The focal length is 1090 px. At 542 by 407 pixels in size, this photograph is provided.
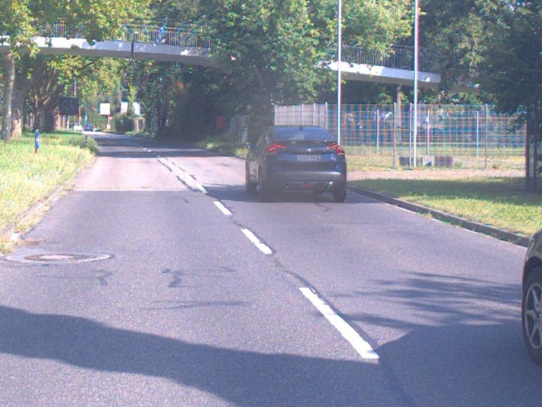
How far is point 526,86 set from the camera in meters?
24.9

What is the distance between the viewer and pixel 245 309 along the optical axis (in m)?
9.05

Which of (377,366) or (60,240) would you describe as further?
(60,240)

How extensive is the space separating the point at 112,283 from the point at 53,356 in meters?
3.36

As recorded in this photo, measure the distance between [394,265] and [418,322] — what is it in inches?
138

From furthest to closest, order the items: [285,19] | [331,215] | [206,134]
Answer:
[206,134] > [285,19] > [331,215]

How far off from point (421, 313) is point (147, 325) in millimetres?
2358

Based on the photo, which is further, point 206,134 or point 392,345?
point 206,134

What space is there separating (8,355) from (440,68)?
52651mm

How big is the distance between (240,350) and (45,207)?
12.6 meters

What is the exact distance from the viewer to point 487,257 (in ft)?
43.2

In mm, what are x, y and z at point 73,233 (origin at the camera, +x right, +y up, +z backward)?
(-2787, -408, -15275)

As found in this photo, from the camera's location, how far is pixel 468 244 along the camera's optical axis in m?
14.2

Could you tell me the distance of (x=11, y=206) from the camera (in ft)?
54.4

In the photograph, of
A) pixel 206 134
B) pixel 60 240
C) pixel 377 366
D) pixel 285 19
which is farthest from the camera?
pixel 206 134

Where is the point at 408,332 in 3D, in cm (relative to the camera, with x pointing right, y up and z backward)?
(99, -89, -810)

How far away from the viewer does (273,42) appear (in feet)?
166

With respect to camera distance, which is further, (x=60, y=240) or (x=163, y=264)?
(x=60, y=240)

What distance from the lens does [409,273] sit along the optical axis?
37.8 ft

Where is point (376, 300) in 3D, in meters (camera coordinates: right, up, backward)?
(0.91, -0.80, -9.68)

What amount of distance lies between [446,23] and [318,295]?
53.6 metres

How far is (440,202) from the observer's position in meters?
19.9

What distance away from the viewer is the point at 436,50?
232 feet
